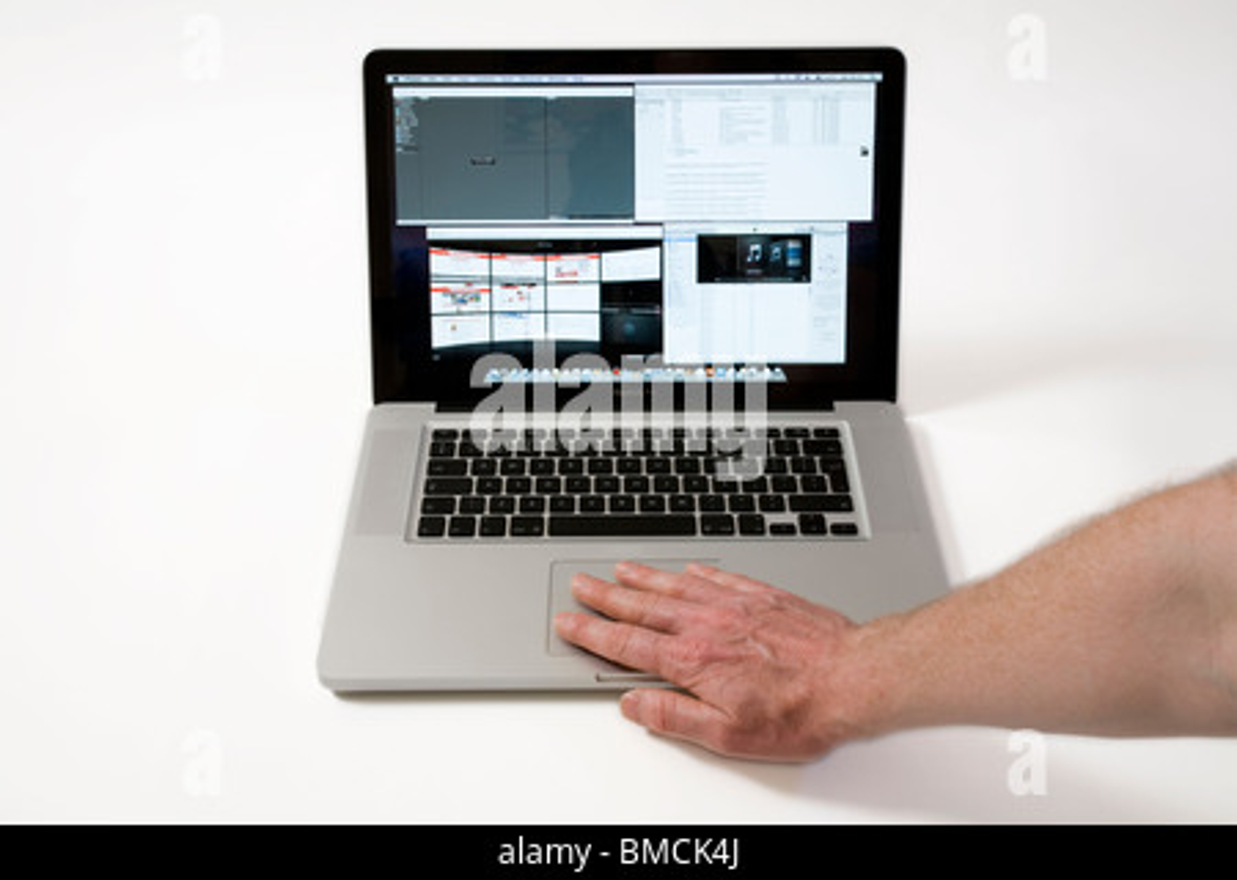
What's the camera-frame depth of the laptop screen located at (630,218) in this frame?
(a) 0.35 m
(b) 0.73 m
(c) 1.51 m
(c)
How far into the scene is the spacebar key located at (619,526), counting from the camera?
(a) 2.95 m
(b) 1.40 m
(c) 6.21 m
(b)
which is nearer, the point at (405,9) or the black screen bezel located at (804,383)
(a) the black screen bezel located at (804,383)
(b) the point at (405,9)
(a)
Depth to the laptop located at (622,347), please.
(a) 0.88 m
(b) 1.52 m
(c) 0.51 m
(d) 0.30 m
(b)
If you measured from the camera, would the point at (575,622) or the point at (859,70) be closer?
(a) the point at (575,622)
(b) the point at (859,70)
(a)
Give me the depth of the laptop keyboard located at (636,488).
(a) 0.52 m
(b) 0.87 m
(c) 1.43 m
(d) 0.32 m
(c)
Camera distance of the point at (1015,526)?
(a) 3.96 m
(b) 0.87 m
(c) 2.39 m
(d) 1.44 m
(d)
